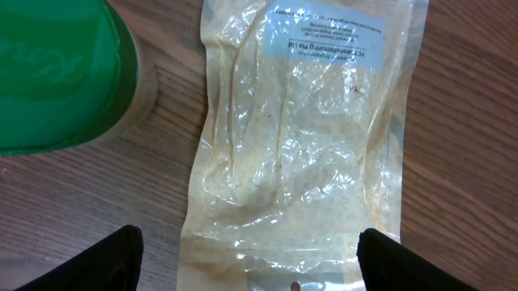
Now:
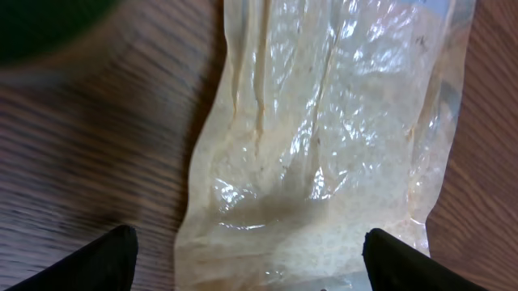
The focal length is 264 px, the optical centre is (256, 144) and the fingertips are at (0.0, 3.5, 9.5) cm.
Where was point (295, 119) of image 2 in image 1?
[262, 151]
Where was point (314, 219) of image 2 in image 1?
[279, 224]
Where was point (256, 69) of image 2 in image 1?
[227, 120]
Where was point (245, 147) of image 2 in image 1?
[224, 171]
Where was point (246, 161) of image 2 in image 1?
[226, 181]
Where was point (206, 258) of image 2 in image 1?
[202, 247]
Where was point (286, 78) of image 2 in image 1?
[249, 124]
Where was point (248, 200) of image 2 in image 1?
[230, 208]
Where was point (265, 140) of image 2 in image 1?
[236, 167]
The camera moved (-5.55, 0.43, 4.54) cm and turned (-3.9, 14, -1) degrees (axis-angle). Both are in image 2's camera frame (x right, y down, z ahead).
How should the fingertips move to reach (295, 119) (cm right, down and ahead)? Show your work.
Match in image 1: (262, 151)
Lens distortion: small
With the camera's turn undone = (262, 151) rotated by (3.9, -14, 1) degrees = (197, 132)
Parallax in x = 197 - 295 = -98 px
Pixels from centre = 197 - 256 = -59 px
Depth = (focal length * move right - pixels from centre * move ahead) / parallax = (264 * (-5.55) - (-59) * 4.54) / (-98) = (-1465.2 - (-267.86)) / (-98) = -1197.34 / (-98) = 12.2 cm
Right of the camera = (x - centre x) * depth / focal length = (295 - 256) * 12.2 / 264 = 1.8 cm
Down from the camera = (y - centre y) * depth / focal length = (119 - 144) * 12.2 / 264 = -1.2 cm
Offset = (right, down, depth) - fingertips = (1.8, -1.2, 12.2) - (0.0, 3.5, 9.5) = (1.8, -4.7, 2.7) cm
Would the fingertips close on that exact spot? no
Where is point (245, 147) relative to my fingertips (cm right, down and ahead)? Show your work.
Match in image 1: (224, 171)
Lens distortion: small
With the camera's turn undone = (224, 171) rotated by (3.9, -14, 1) degrees = (155, 153)
Parallax in x = 155 - 245 = -90 px
Pixels from centre = 155 - 256 = -101 px
Depth = (focal length * move right - pixels from centre * move ahead) / parallax = (264 * (-5.55) - (-101) * 4.54) / (-90) = (-1465.2 - (-458.54)) / (-90) = -1006.66 / (-90) = 11.2 cm
Right of the camera = (x - centre x) * depth / focal length = (245 - 256) * 11.2 / 264 = -0.5 cm
Down from the camera = (y - centre y) * depth / focal length = (147 - 144) * 11.2 / 264 = 0.1 cm
Offset = (right, down, depth) - fingertips = (-0.5, 0.1, 11.2) - (0.0, 3.5, 9.5) = (-0.5, -3.4, 1.7) cm
Would the fingertips close on that exact spot? no
